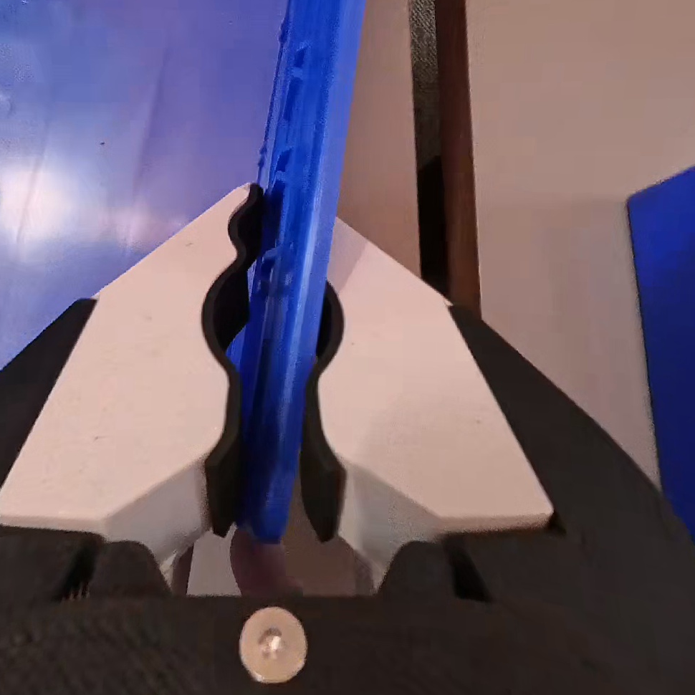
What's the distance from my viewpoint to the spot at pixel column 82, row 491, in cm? From where the picture was taken, the spot at pixel column 82, row 491 is about 6.7 cm away.
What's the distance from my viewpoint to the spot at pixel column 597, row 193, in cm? From where the picture was taken, the spot at pixel column 597, row 193 is about 22.8 cm away.
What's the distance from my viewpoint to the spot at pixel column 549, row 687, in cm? From where the picture was taken, the spot at pixel column 549, row 687 is about 5.6 cm away.
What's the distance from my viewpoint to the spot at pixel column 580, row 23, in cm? From where the picture was taken, the spot at pixel column 580, row 23 is about 22.3 cm away.
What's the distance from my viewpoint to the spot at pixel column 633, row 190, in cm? From where the picture was taken, the spot at pixel column 633, row 190 is about 23.1 cm away.
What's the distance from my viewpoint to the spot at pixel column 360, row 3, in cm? From where the picture was taken, the spot at pixel column 360, row 3 is about 9.4 cm away.
